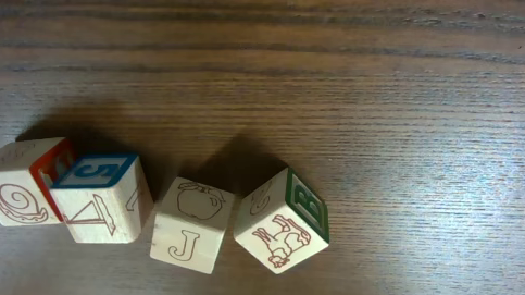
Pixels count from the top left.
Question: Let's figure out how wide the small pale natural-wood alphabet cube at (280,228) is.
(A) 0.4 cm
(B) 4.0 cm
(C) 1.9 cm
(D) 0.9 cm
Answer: B

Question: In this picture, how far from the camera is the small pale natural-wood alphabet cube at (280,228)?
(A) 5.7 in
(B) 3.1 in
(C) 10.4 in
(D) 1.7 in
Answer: A

